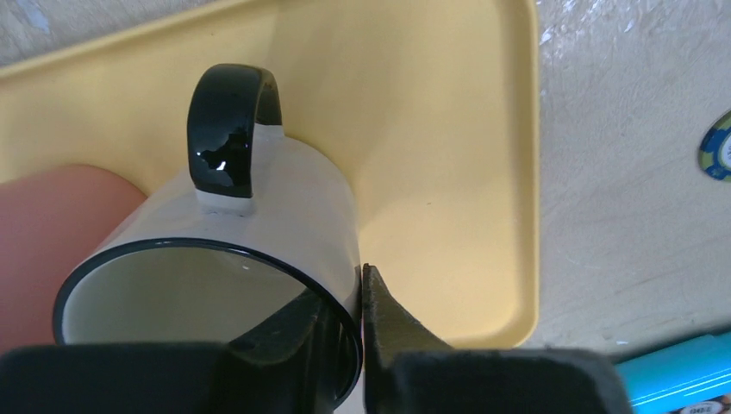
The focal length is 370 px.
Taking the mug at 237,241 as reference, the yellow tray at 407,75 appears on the right side in the photo.
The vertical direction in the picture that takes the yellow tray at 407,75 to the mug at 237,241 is down.
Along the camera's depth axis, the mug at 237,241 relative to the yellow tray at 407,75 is closer.
